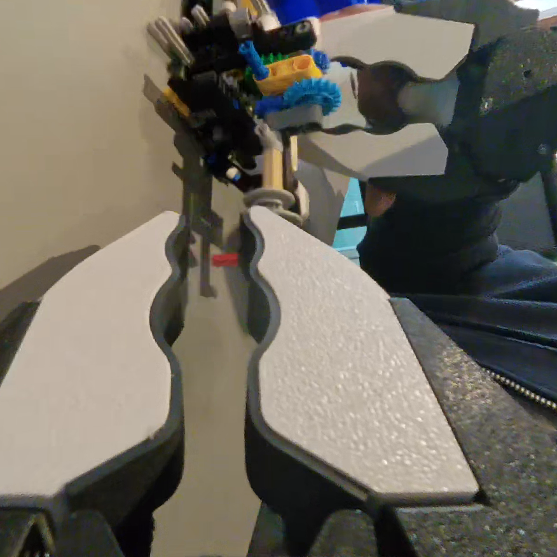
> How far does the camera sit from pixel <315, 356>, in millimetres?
84 mm
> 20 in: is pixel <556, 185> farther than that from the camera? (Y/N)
Y
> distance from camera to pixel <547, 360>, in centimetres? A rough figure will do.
34 cm
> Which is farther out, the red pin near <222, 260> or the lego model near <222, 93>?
The red pin
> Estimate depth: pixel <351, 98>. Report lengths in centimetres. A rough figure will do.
28 cm
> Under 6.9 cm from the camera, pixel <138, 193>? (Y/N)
N
